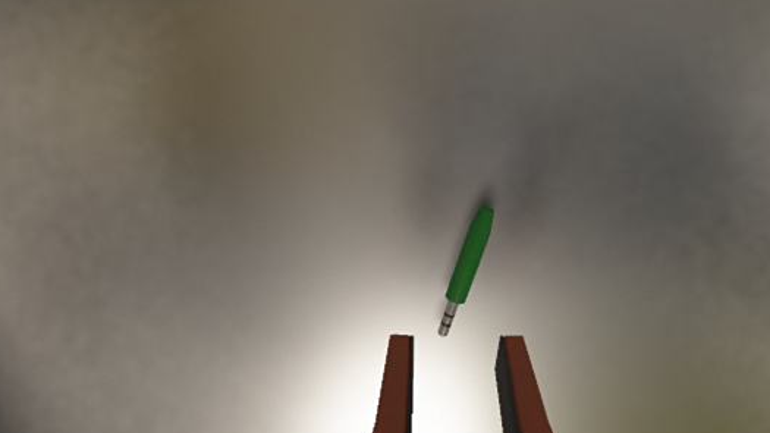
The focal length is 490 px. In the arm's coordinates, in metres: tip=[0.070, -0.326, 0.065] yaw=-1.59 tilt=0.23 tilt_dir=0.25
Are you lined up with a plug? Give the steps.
Plug: at (467, 264)
Where the gripper would land: (455, 307)
Offset right in the picture: about 0.003 m
Offset up in the picture: about 0.016 m
Picture right, in the arm's axes = (cos(yaw), sin(yaw)) = (cos(-1.59), sin(-1.59)) = (-0.019, -1.000)
Picture up, in the arm's axes = (-sin(yaw), cos(yaw)) = (1.000, -0.019)
Move = offset right * picture right + offset up * picture up = 0.003 * (-0.019, -1.000) + 0.016 * (1.000, -0.019) = (0.016, -0.003) m
Target = tip + move = (0.070, -0.326) + (0.016, -0.003) = (0.086, -0.329) m
Length of the move = sqrt(0.016^2 + (-0.003)^2) = 0.016 m
Lined up (within 0.02 m)? 0.016 < 0.02, so yes
